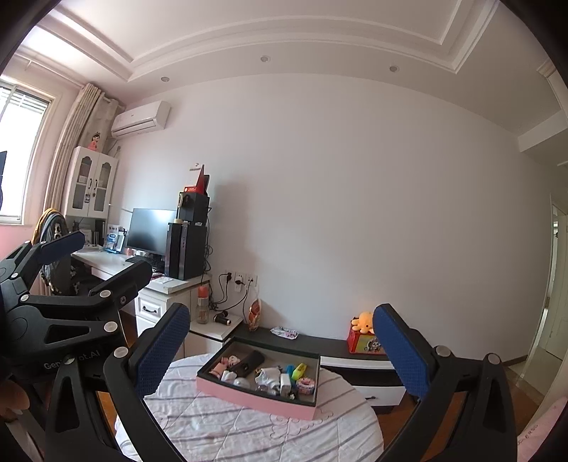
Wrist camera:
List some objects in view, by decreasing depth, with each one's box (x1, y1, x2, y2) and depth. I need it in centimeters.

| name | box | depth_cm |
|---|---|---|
| white air conditioner | [111, 101, 170, 139] | 163.7 |
| black computer monitor | [127, 208, 176, 256] | 159.6 |
| red box | [183, 163, 205, 194] | 141.5 |
| black computer tower | [177, 223, 207, 280] | 140.6 |
| black speaker | [178, 192, 209, 225] | 139.0 |
| black speaker | [164, 223, 182, 279] | 133.0 |
| yellow toy | [351, 312, 374, 335] | 128.1 |
| red box | [347, 328, 386, 355] | 126.4 |
| yellow toy | [291, 363, 307, 381] | 52.7 |

